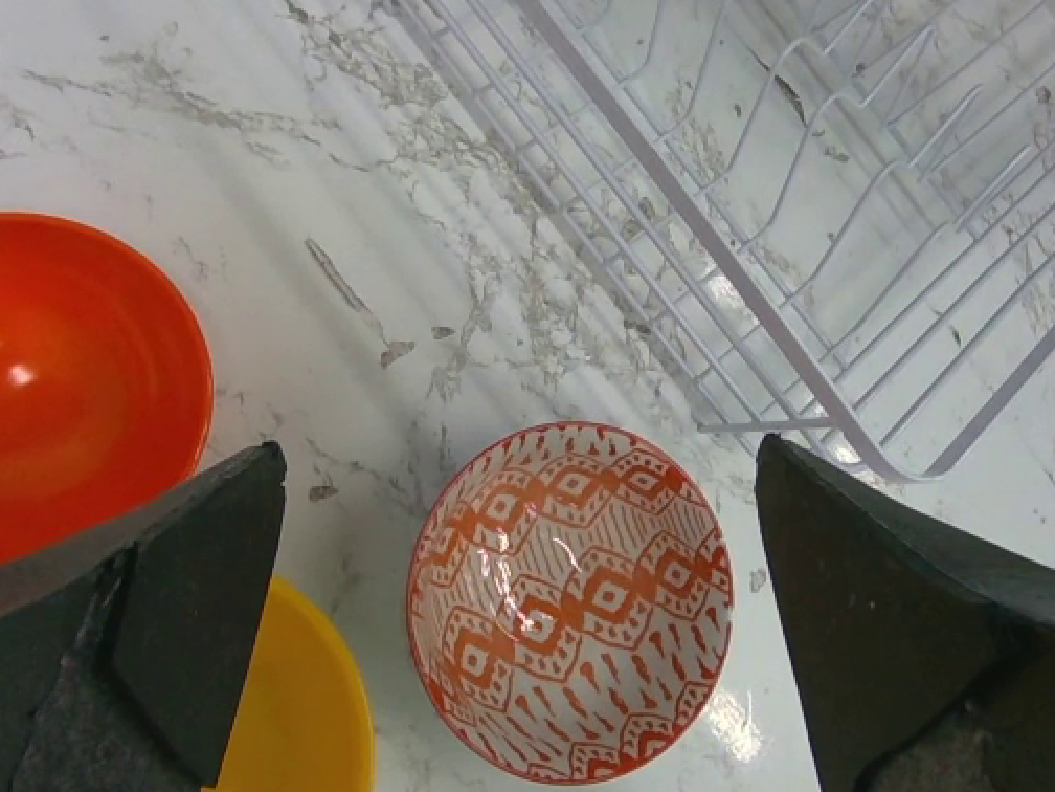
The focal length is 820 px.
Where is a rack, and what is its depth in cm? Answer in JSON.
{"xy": [850, 168], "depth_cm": 41.9}
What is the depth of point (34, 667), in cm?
7.5
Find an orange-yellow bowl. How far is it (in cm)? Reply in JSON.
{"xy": [296, 757], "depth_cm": 24.9}
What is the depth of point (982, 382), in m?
0.416
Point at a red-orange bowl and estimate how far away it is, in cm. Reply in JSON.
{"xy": [15, 388], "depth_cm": 26.6}
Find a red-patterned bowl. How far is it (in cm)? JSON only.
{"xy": [572, 596], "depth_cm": 32.1}
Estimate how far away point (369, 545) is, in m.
0.312
